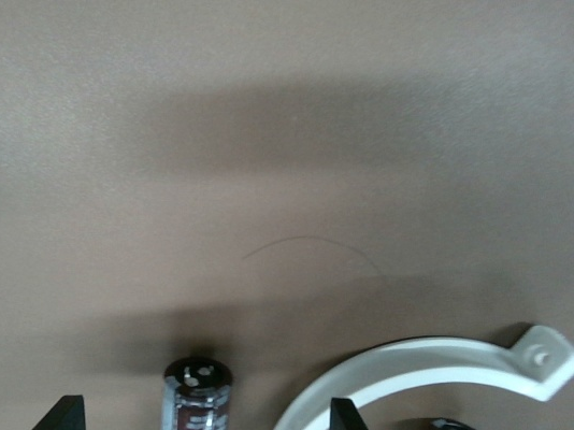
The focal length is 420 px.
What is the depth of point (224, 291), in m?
0.18
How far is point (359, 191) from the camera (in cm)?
17.3
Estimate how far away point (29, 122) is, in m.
0.16
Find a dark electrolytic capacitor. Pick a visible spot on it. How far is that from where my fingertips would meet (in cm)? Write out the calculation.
Where the fingertips would meet: at (207, 420), depth: about 16.4 cm
Dark electrolytic capacitor: at (198, 382), depth: about 17.6 cm
Ahead = object depth - fingertip depth = 17.6 - 16.4 = 1.2 cm
Right of the fingertips: about -0.5 cm
Down from the fingertips: about -1.2 cm
Total distance = sqrt(ahead^2 + right^2 + down^2) = sqrt(1.2^2 + (-0.5)^2 + (-1.2)^2) = 1.8 cm
